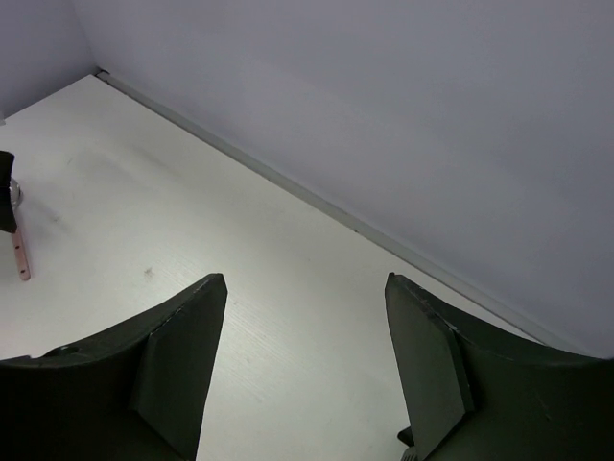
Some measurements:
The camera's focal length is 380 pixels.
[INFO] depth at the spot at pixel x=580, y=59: 13 inches
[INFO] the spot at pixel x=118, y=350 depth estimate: 3 inches
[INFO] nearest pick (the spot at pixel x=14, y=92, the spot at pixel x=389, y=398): The spot at pixel x=389, y=398
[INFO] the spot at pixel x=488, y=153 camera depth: 17 inches
